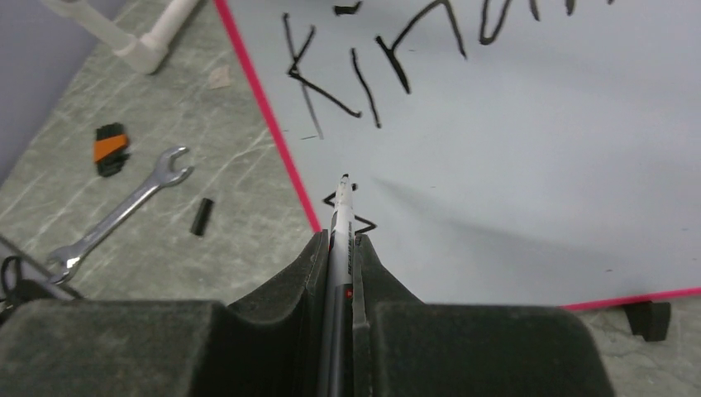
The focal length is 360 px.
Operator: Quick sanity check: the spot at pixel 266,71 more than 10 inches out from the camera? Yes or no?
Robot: no
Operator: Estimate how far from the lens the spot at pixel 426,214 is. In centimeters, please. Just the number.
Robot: 22.7
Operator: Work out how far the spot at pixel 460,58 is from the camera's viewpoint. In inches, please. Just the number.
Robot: 7.0
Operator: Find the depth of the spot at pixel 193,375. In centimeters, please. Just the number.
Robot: 3.3
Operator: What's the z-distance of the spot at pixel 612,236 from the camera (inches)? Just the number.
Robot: 9.0
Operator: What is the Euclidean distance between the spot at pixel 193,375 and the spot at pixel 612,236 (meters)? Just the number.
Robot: 0.266
